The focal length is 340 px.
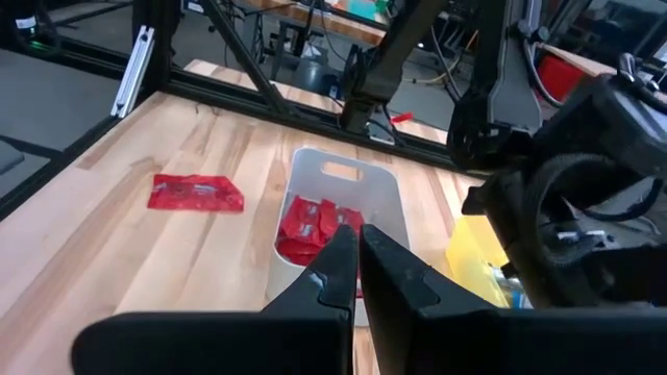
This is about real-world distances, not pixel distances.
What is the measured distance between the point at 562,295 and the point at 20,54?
2.647ft

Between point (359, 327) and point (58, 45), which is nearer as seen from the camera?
point (359, 327)

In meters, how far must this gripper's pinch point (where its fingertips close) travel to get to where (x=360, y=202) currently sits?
0.373

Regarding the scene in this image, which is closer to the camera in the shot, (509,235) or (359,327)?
(509,235)

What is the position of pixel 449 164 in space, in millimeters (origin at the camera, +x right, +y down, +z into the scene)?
(236, -40, 674)

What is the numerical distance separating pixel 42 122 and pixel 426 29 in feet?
6.403

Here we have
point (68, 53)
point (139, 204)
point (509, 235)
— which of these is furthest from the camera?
point (68, 53)

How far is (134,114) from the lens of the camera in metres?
0.527

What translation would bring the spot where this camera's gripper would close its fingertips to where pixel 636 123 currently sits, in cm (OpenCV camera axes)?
(15.6, -5.2, 7.4)

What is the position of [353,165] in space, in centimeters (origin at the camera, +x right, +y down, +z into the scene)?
(3.0, -2.5, 45.3)

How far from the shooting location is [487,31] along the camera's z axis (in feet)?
1.006

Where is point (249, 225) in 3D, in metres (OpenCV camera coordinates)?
(-0.100, 0.051, 0.416)

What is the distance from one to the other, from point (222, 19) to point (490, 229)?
20.41 inches

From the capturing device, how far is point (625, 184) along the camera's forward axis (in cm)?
20.4

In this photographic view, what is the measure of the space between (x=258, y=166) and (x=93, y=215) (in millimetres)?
220

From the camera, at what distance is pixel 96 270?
0.316 metres

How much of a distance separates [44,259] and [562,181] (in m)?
0.432

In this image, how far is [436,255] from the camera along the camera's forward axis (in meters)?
0.470

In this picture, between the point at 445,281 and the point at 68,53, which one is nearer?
the point at 445,281

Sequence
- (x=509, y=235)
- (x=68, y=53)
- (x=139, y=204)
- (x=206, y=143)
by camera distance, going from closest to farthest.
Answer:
(x=509, y=235), (x=139, y=204), (x=206, y=143), (x=68, y=53)

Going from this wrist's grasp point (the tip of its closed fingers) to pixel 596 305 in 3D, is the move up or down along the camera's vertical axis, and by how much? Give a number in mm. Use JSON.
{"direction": "down", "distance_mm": 56}

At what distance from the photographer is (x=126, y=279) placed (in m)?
0.317

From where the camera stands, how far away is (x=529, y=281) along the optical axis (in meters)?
0.235

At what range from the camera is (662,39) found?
370.4 centimetres

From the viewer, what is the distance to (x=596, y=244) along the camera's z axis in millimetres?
218

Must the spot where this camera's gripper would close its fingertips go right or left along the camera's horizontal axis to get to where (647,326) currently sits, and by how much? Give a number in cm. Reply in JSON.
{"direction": "right", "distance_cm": 2.2}

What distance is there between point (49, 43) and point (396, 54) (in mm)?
586
